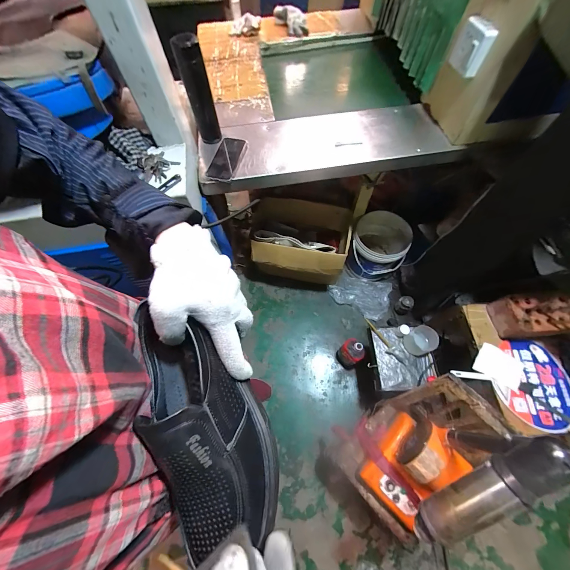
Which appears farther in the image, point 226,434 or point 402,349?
point 402,349

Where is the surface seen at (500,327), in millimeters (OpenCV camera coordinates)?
(642, 127, 759)

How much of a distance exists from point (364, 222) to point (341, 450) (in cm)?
102.6

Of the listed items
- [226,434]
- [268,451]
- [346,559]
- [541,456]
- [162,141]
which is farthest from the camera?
[346,559]

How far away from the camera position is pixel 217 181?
2.325 feet

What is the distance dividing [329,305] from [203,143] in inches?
36.47

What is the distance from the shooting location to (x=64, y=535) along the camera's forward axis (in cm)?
16.4

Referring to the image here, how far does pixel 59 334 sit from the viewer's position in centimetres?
16.6

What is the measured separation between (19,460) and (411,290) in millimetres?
1321

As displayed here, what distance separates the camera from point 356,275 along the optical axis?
1.434 m

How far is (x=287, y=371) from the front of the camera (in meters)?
1.213

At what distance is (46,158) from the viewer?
8.82 inches

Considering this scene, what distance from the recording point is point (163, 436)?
0.217 m

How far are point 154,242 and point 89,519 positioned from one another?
216 millimetres

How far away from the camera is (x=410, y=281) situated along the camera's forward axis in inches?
48.18

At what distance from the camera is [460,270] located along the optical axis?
103.2 centimetres

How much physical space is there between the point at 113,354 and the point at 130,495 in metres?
0.127

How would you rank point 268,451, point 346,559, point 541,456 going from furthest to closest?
point 346,559
point 541,456
point 268,451

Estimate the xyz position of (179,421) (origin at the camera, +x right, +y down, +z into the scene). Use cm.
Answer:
(-9.0, 11.7, 21.9)

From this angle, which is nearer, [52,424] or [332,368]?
[52,424]

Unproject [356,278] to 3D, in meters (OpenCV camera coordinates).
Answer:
(0.397, -0.035, 1.422)

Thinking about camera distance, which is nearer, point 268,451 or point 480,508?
point 268,451

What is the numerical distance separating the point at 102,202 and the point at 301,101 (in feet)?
3.300
